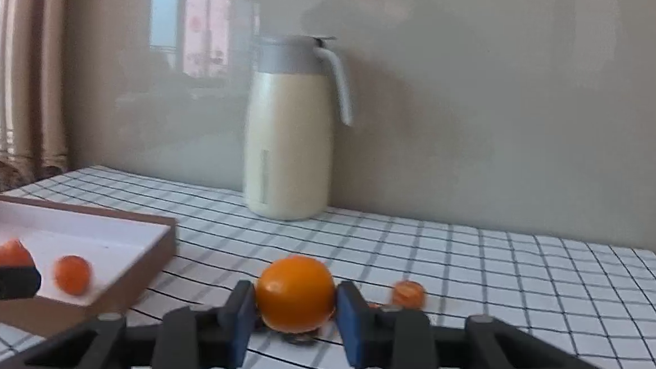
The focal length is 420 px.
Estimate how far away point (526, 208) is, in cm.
59.2
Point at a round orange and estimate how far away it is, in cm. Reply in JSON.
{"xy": [70, 269], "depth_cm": 37.0}
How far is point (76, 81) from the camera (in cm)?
87.8
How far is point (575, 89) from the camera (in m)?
0.522
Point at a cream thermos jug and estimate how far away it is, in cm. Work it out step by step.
Location: (289, 137)
Edge pixels: (289, 219), (307, 36)
Apparent size = √((307 − 289)² + (219 − 36)²) = 184 px
Actual size ≈ 26.7 cm
Depth = focal length × actual size ÷ apparent size = 420 × 26.7 ÷ 184 = 60.9 cm
